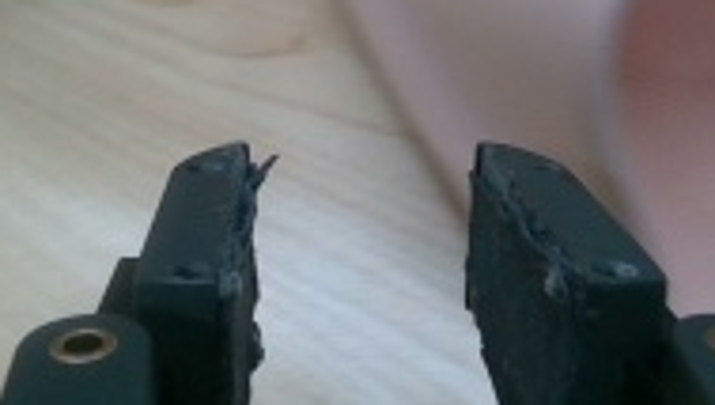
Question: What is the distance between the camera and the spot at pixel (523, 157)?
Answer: 10.9 centimeters.

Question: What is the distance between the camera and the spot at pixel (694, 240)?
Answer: 16.2 centimeters.

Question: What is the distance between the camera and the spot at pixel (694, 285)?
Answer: 15.8 centimeters.

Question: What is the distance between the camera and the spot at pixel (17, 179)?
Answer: 19.2 centimeters.

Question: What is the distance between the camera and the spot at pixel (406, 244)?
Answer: 17.6 centimeters.

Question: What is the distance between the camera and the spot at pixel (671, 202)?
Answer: 16.6 centimeters.

